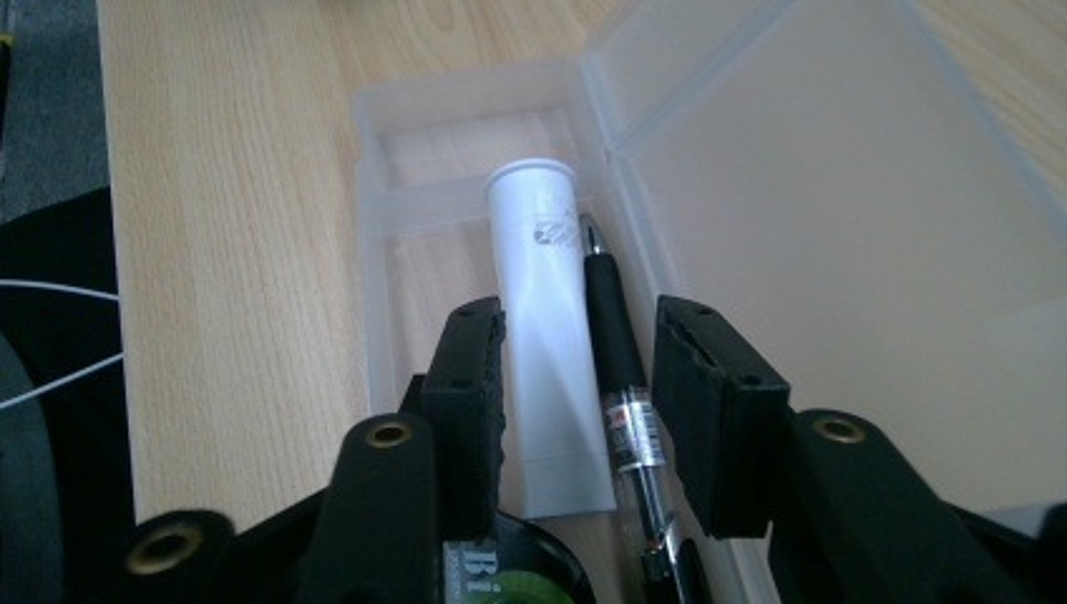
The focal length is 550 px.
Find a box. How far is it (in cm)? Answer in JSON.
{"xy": [814, 195], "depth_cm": 17.0}
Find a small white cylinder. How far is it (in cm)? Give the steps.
Position in the image: (564, 469)
Opposite edges: (529, 159), (567, 512)
Size in the image = √((567 - 529)² + (512 - 159)²) = 355 px
True size ≈ 8.8 cm
Depth = focal length · true size / size in the image = 550 · 8.8 / 355 = 13.6 cm
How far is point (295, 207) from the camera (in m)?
0.173
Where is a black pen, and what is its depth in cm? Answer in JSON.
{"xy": [625, 393], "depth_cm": 13.4}
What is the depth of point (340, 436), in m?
0.142
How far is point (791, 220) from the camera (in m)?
0.167
